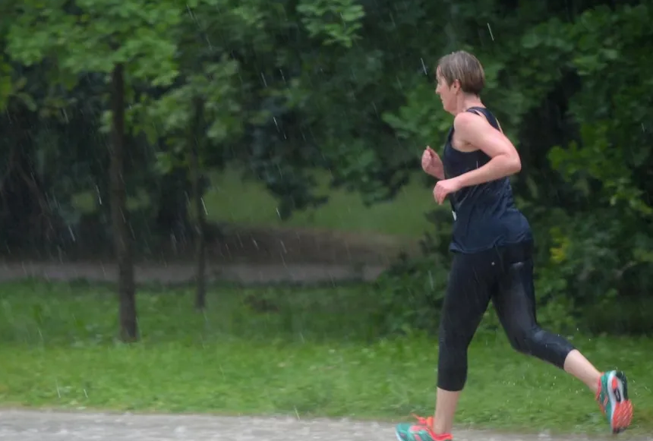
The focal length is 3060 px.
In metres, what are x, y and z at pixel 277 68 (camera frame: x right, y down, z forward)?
(-0.49, -1.53, 30.85)

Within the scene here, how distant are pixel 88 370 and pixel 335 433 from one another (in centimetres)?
605

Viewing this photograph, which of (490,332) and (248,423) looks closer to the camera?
(248,423)

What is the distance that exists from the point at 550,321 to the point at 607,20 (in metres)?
2.81

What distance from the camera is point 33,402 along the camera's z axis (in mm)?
19485

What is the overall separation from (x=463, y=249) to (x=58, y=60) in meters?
10.4

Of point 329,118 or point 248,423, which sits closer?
point 248,423

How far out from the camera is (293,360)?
932 inches

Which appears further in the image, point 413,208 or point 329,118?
point 413,208

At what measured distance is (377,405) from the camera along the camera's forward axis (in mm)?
18491

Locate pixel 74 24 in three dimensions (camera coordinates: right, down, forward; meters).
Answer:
(-2.04, -1.58, 24.76)

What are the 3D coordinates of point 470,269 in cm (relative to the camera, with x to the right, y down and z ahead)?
(69, 24, 1471)

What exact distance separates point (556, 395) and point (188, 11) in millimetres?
7134

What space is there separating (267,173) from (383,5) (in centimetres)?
1442

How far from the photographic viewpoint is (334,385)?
19.9m

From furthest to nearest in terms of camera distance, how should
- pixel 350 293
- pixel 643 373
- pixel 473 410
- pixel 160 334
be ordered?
pixel 350 293 → pixel 160 334 → pixel 643 373 → pixel 473 410

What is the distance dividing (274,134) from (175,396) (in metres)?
20.9

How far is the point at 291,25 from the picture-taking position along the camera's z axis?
90.1 feet

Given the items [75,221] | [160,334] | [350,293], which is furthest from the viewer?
[75,221]

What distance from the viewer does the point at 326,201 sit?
4201 centimetres

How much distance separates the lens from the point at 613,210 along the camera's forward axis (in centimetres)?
2795

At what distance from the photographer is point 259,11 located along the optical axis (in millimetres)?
25287

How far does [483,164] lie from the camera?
14747 mm
